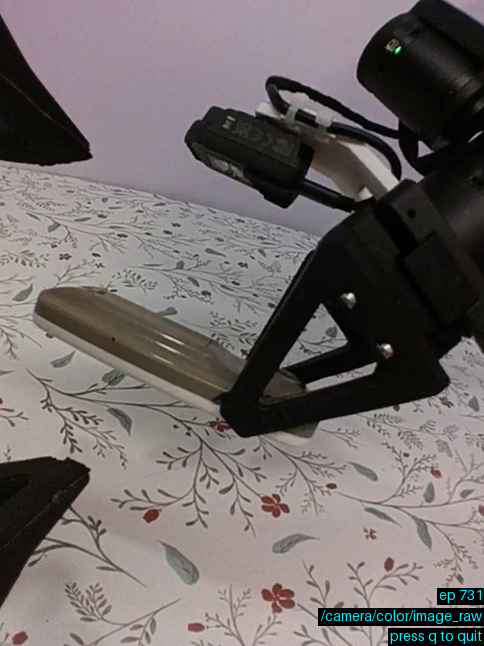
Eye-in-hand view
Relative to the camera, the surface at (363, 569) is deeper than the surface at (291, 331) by 2.6 inches.
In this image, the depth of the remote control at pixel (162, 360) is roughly 5.7 inches.
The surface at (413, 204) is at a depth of 4.1 inches.
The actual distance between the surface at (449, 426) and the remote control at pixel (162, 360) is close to 12.5 inches.
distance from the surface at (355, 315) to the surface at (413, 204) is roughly 1.6 inches
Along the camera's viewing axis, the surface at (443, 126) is 5.5 inches out.
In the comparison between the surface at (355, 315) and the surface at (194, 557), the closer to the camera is the surface at (355, 315).
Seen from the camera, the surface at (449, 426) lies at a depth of 13.1 inches.
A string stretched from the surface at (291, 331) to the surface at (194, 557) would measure 5.7 inches.
